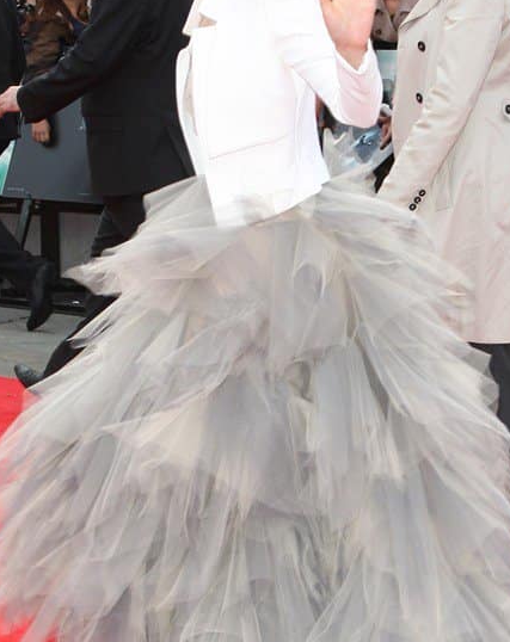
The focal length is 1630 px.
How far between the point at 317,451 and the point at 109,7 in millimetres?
3602

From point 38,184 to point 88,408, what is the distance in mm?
6409

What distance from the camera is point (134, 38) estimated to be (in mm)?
6559

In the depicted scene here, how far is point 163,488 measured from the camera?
11.1 ft

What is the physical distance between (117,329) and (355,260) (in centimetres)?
56

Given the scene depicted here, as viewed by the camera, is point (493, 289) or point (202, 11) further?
point (493, 289)

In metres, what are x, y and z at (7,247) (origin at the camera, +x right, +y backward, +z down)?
(-1.33, -8.84, -0.40)

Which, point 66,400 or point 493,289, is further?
point 493,289

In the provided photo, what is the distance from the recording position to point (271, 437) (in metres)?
3.33

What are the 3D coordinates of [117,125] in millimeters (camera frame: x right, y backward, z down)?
(-560, -6677, -797)

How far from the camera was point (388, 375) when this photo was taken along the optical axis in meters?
3.36

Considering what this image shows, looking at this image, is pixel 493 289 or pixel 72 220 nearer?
pixel 493 289

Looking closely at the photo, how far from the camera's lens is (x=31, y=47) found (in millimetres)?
9877

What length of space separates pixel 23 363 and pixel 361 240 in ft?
16.7

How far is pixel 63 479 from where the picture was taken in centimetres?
357

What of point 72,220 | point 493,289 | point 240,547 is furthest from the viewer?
point 72,220

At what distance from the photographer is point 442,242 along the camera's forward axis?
4.82m

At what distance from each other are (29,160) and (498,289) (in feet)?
18.2

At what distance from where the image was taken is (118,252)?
365cm

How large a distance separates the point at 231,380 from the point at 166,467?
0.74 ft

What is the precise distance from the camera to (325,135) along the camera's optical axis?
13.9 ft

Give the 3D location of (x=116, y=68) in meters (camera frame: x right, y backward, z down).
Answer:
(-0.56, -6.60, -1.02)

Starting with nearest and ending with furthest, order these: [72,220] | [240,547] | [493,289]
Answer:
[240,547] → [493,289] → [72,220]
